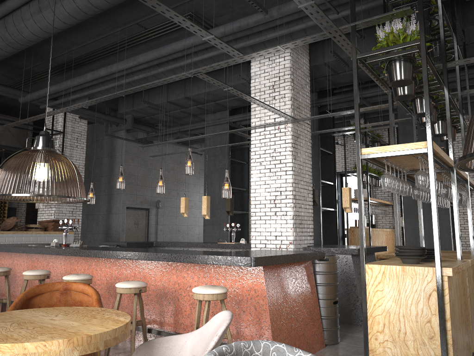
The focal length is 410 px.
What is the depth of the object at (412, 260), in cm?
352.5
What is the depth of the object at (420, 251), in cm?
353.3
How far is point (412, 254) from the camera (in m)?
3.491
